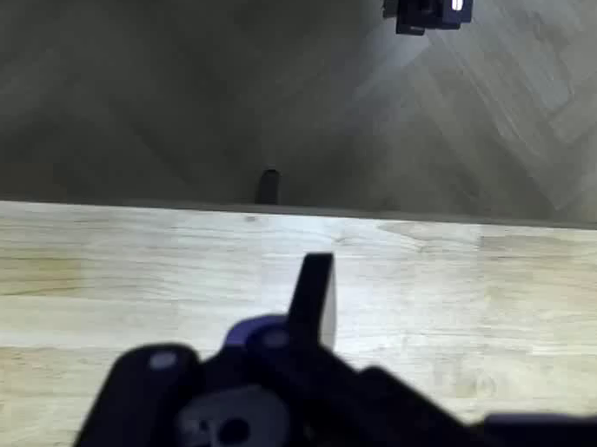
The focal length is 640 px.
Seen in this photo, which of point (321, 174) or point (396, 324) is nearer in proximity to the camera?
point (396, 324)

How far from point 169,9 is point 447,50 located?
1.716 ft

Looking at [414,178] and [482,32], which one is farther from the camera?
[414,178]

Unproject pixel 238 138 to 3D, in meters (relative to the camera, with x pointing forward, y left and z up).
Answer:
(1.257, 0.113, 0.166)

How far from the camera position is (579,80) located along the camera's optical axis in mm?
1228

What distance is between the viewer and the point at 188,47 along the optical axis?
1205 mm

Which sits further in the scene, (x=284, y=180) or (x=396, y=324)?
(x=284, y=180)

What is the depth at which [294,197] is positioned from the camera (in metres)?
1.296

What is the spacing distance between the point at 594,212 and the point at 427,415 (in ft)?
4.533

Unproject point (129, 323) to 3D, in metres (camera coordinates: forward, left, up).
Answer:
(0.621, 0.153, -0.092)

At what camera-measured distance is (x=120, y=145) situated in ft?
4.139

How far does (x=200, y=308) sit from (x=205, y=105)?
69.5 cm

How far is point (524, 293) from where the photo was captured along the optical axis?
619 mm

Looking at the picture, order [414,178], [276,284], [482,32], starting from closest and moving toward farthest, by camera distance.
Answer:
[276,284] < [482,32] < [414,178]

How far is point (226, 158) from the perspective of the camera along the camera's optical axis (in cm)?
127.0

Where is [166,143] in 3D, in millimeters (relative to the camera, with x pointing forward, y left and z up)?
(1261, 248, 154)

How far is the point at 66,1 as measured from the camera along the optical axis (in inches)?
46.55

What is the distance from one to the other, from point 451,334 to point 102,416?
56.9 cm

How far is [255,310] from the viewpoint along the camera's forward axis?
618 millimetres

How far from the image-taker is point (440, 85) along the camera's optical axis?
1227mm

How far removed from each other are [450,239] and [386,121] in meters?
0.686

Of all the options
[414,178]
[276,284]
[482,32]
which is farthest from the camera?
[414,178]

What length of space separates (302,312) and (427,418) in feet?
0.154
